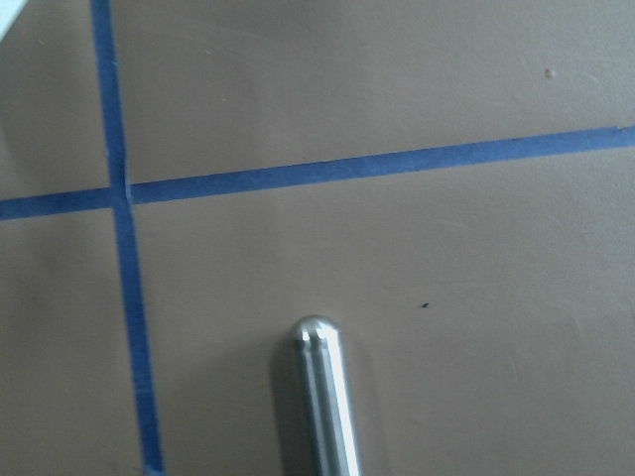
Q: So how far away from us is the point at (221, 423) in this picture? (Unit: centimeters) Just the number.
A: 27
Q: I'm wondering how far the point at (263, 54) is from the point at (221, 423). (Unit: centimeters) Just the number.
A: 22
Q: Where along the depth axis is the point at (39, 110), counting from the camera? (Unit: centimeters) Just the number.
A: 27
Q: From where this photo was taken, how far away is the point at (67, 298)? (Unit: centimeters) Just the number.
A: 27
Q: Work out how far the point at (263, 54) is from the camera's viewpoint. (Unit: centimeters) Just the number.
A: 27
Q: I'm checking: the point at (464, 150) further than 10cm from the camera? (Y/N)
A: Y
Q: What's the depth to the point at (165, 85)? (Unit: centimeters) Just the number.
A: 27
